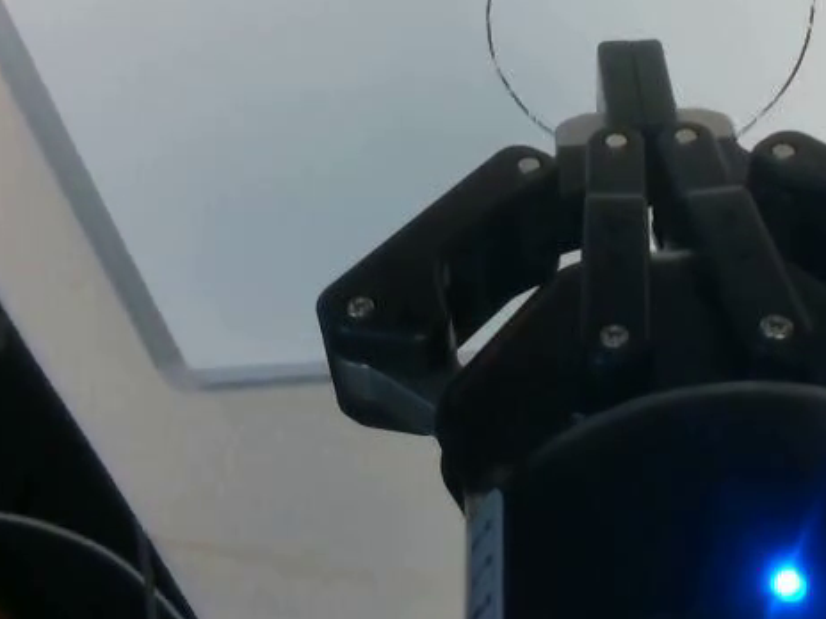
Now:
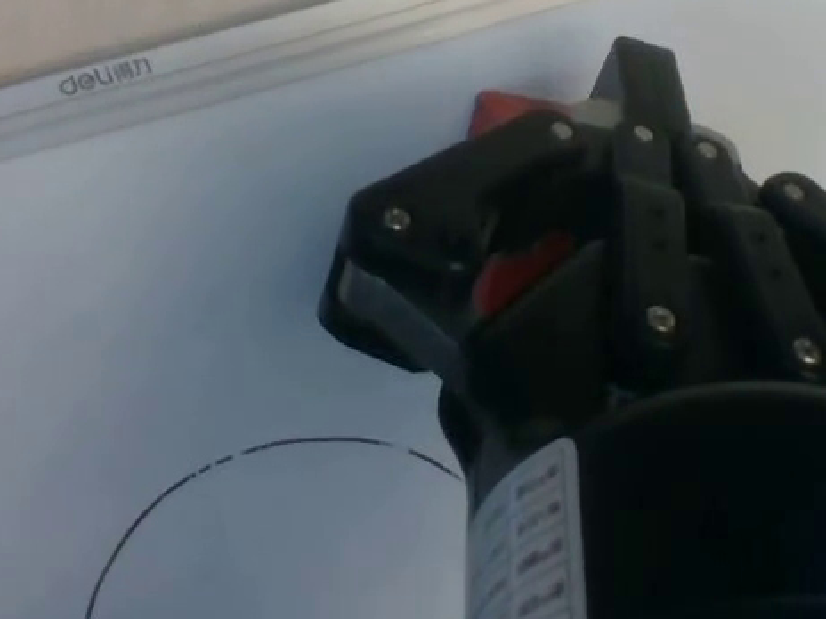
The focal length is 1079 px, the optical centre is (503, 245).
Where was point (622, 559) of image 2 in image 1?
on the gripper
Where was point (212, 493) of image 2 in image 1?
out of view
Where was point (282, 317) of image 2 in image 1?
out of view
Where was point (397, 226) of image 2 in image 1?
moved
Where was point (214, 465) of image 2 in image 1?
out of view
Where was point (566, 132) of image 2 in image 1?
moved
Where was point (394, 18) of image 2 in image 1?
out of view
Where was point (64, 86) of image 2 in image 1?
out of view
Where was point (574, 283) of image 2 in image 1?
moved
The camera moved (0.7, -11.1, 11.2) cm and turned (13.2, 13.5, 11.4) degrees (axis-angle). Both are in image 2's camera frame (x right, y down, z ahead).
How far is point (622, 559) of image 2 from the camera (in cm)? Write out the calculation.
In image 1: it moves with the camera, so can't triangulate
Depth: about 10.4 cm
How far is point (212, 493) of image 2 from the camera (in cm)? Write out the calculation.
In image 1: out of view, so can't triangulate
Depth: about 32.1 cm
